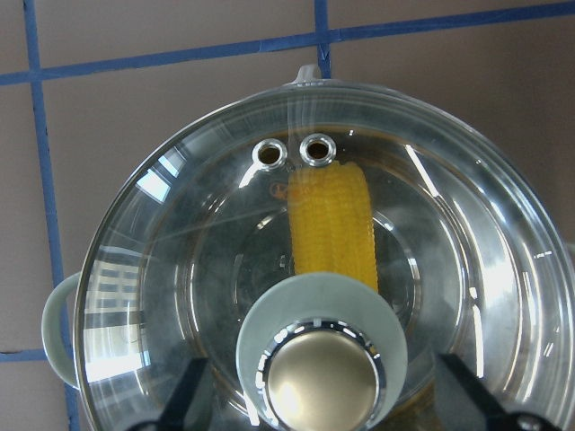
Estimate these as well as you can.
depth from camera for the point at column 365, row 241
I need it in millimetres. Approx. 236 millimetres
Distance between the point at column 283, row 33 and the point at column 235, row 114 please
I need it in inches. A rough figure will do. Approx. 6 inches
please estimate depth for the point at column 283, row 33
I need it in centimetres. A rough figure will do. Approx. 33 centimetres
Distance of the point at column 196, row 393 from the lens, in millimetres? Approx. 124 millimetres
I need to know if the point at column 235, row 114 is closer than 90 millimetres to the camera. No
